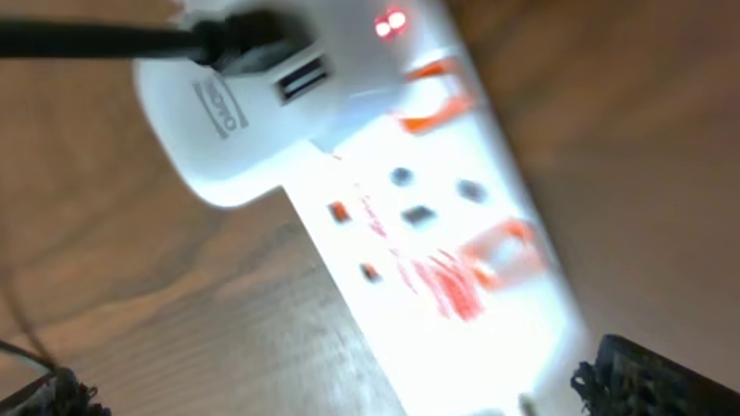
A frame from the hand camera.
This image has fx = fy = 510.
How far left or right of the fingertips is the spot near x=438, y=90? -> The lateral offset of the spot near x=438, y=90 from the gripper fingertips is 3.4 centimeters to the right.
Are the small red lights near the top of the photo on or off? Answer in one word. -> On
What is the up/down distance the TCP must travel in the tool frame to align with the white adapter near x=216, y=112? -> To bring the jaws onto the white adapter near x=216, y=112 vertically in the wrist view, the gripper should travel 4.1 centimeters up.
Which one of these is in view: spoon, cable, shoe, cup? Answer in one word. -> Cable
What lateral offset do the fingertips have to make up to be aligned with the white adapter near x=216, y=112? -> For the fingers to line up with the white adapter near x=216, y=112, the hand should shift 2.6 centimeters to the left.
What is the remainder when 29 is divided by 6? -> The remainder is 5
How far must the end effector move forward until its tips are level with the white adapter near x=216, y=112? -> The white adapter near x=216, y=112 lies ahead of the gripper tips, along the gripper axis, by 5.4 centimeters.
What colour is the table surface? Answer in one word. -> Brown
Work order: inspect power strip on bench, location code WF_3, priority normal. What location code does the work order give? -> WF_3
